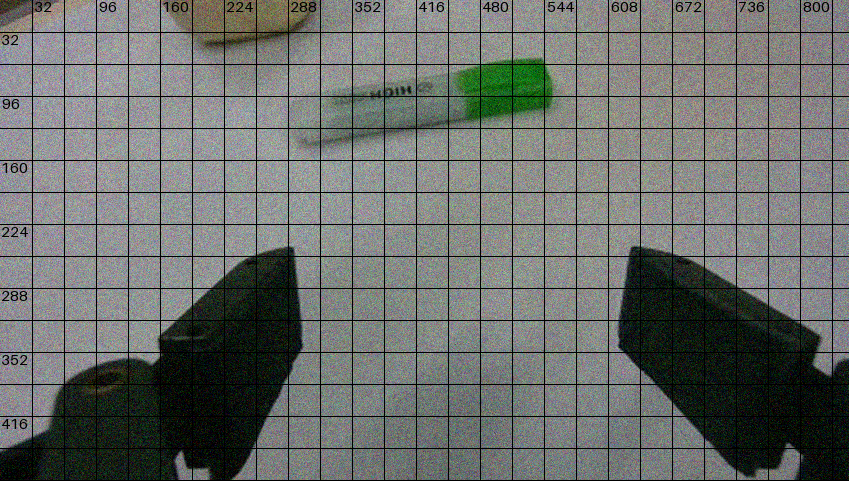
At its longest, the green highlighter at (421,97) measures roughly 12.5 cm.
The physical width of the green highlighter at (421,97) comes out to 2.2 cm.
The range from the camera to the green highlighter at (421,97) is 20.7 cm.
